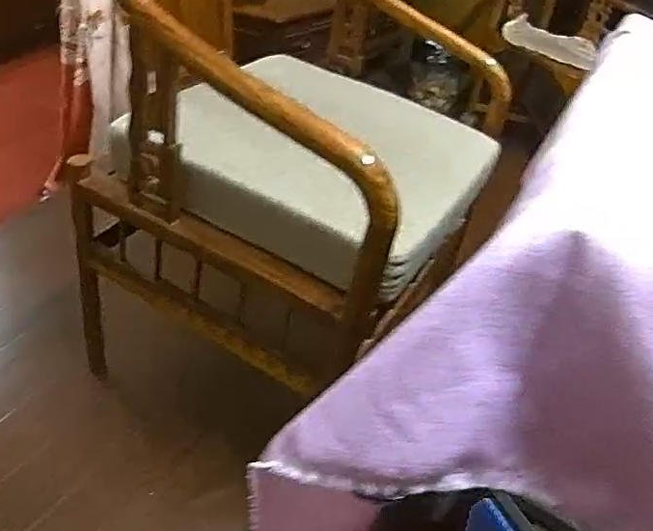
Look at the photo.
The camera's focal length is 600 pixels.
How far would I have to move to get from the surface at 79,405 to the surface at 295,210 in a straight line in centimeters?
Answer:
Approximately 56.5 centimeters.
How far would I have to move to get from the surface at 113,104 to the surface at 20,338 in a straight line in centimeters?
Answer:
Approximately 73.8 centimeters.
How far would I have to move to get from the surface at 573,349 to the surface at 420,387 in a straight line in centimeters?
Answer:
Approximately 4.8 centimeters.
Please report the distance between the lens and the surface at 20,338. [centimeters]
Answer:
Approximately 99.6 centimeters.
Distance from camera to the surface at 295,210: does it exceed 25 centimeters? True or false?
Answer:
True.
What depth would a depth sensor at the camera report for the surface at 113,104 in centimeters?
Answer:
Approximately 146.7 centimeters.
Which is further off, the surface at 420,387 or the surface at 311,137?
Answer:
The surface at 311,137.
